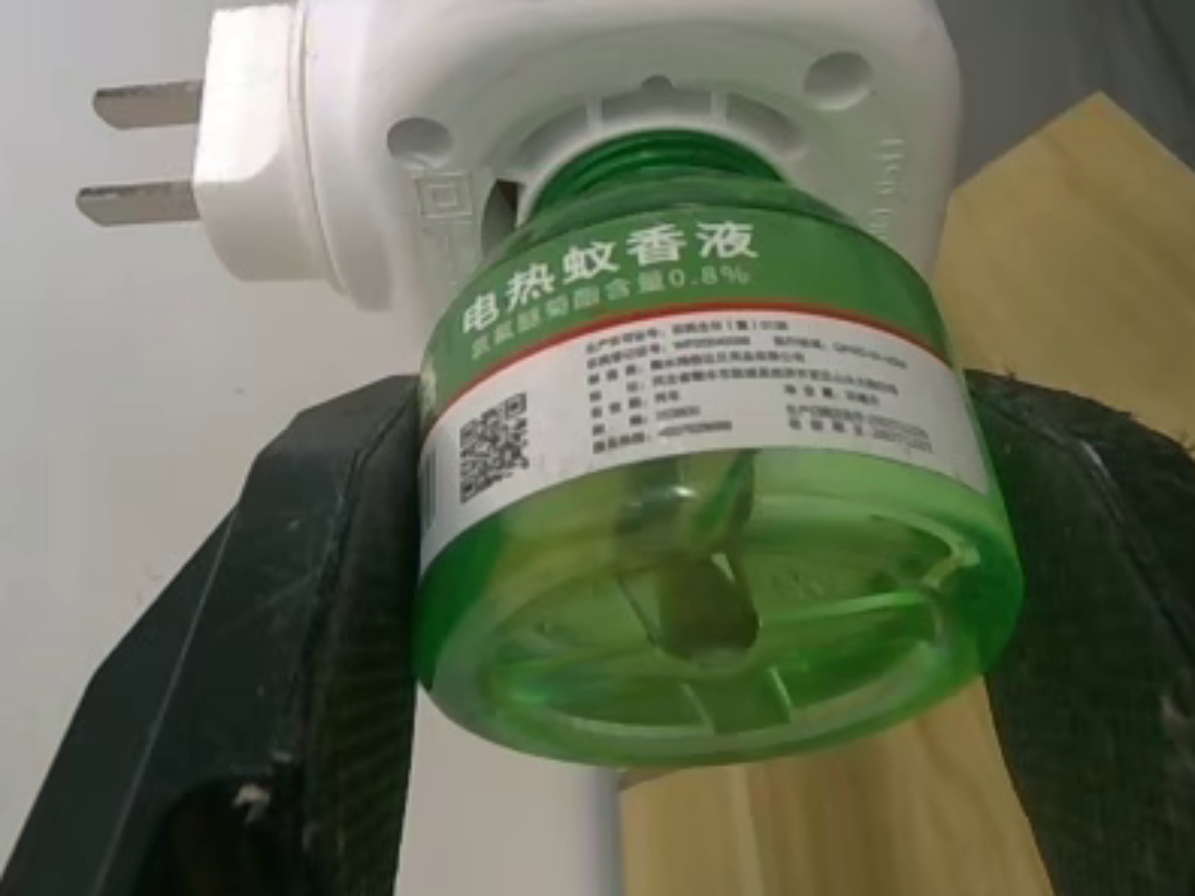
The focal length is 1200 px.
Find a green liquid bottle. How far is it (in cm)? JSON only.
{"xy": [703, 491], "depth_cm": 6.9}
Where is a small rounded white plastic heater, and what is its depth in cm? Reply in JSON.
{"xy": [673, 4], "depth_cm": 9.5}
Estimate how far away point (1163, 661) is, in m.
0.064
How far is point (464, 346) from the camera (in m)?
0.082
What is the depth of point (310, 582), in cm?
6.7
